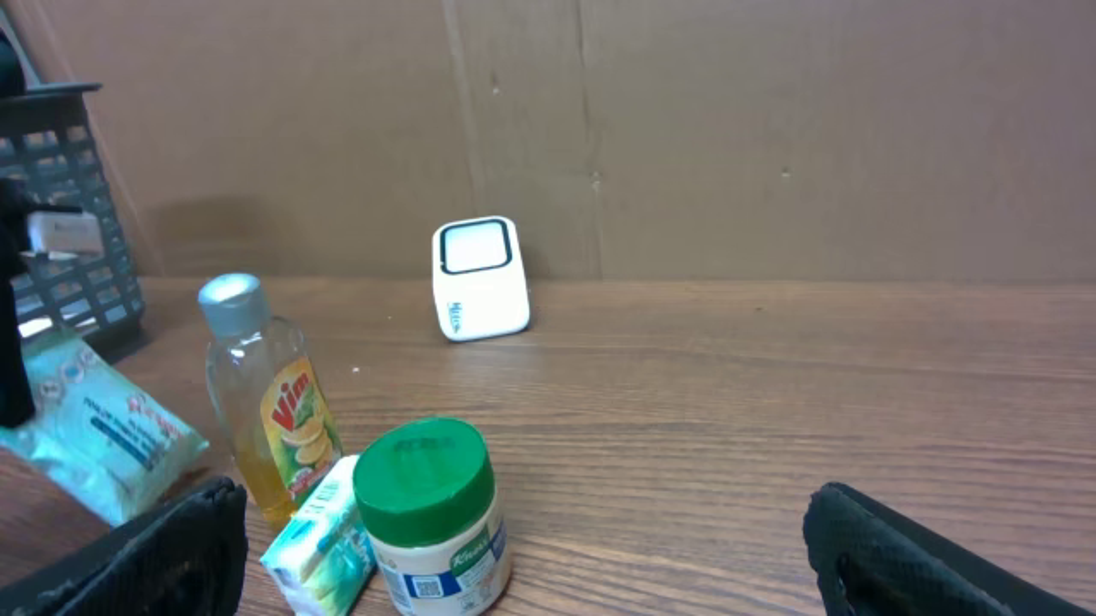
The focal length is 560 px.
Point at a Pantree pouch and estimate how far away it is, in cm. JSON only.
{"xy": [105, 442], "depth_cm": 33.4}
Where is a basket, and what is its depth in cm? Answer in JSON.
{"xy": [77, 293], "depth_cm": 56.0}
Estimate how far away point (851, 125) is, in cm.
51.0
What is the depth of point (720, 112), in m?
0.540
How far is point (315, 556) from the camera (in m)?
0.273
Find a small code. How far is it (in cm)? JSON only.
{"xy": [394, 580], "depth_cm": 26.7}
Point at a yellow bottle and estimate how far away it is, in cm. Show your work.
Location: (261, 377)
Endpoints: (218, 414), (315, 379)
Apparent size = √((315 − 218)² + (414 − 379)²) = 103 px
Actual size ≈ 5.8 cm
Depth = focal length × actual size / apparent size = 560 × 5.8 / 103 = 31.5 cm
